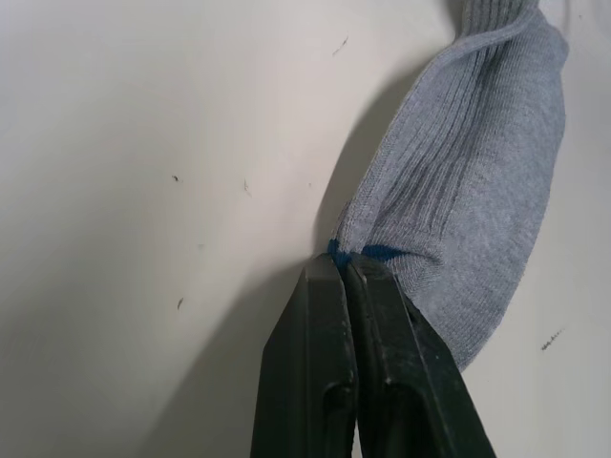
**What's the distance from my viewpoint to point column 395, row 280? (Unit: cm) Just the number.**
7.9

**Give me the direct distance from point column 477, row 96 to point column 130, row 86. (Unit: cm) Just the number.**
11.1

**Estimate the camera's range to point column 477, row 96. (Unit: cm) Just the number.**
13.0

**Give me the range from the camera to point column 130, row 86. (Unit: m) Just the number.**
0.091

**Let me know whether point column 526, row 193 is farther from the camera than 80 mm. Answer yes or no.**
Yes.

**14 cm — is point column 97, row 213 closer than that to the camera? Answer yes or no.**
Yes.

